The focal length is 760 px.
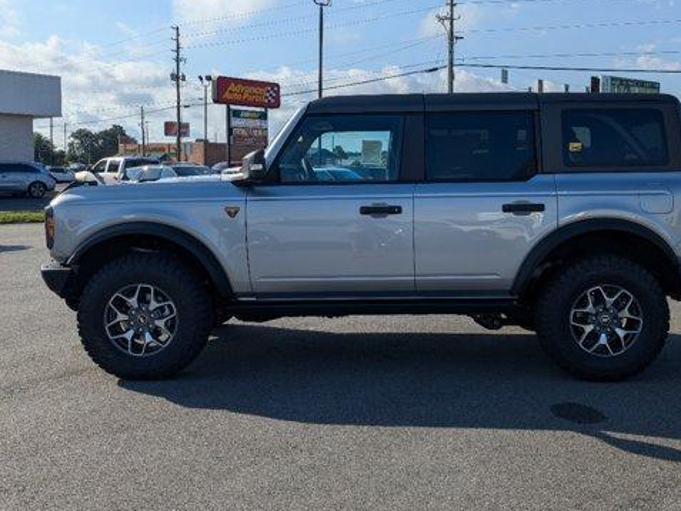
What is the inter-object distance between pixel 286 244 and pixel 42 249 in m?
9.84

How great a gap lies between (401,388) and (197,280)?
1.67 m

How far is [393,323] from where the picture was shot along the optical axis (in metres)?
7.41

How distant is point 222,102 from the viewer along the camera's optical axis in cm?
4267

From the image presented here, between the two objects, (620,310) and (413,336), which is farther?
(413,336)

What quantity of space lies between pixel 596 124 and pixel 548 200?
2.30 ft

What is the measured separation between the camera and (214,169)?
29.2 meters

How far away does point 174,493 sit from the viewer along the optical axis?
3667 mm

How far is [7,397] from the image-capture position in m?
5.16

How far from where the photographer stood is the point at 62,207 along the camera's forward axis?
5.61 metres

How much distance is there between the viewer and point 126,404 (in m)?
5.03

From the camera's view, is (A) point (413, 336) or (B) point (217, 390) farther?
(A) point (413, 336)

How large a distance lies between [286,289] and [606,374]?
2368 mm

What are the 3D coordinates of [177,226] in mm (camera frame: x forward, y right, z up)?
(5471, -1164, 211)

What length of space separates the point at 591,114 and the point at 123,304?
3683 millimetres

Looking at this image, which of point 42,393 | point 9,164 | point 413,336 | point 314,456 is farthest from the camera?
point 9,164

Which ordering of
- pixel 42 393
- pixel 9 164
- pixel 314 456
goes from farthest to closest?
pixel 9 164 > pixel 42 393 > pixel 314 456

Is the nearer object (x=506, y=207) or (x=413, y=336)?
(x=506, y=207)

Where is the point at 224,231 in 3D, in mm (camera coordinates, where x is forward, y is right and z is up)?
(5457, -826, 170)

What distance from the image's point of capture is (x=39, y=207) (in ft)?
91.0

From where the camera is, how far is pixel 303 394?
5.20 metres

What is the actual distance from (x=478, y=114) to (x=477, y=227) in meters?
0.84

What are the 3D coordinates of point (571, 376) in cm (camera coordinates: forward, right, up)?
(554, 170, -89)
